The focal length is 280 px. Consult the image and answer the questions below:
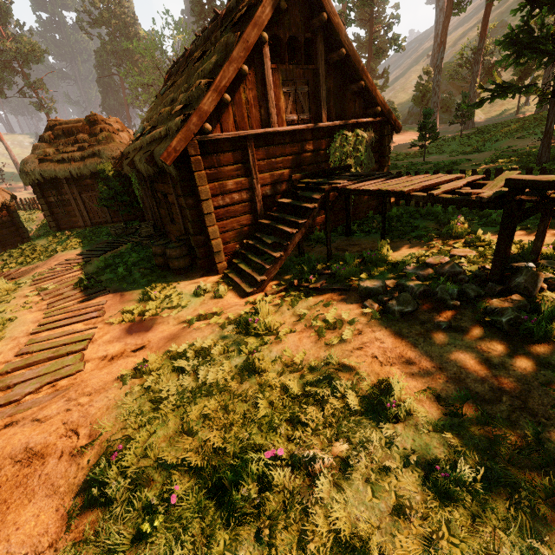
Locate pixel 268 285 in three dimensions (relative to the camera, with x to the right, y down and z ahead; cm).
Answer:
(-24, 22, 727)

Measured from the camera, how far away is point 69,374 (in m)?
4.95

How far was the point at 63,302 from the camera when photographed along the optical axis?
786 centimetres

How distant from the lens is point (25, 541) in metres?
2.64

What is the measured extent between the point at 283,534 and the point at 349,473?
2.70 feet

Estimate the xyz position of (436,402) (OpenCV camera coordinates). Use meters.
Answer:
(1.88, 1.48, 3.27)

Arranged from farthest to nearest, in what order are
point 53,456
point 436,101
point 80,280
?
point 436,101
point 80,280
point 53,456

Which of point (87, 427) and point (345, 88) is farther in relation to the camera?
point (345, 88)

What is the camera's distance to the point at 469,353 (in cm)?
376

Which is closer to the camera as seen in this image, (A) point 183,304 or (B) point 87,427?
(B) point 87,427

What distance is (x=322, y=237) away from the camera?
33.0 ft

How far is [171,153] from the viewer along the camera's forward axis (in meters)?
6.80

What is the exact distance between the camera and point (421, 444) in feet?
9.64

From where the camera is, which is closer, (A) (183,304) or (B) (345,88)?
(A) (183,304)

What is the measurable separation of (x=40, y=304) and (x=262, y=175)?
750 cm

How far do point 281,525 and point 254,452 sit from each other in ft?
2.31

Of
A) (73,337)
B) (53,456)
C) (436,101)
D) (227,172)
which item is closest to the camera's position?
(53,456)

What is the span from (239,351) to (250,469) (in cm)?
189

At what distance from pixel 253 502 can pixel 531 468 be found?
8.65ft

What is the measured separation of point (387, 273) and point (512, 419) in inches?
135

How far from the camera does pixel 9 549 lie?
102 inches

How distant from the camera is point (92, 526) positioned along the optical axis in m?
2.68

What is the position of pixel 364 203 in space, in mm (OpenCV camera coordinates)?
(3599, -3062, 11461)
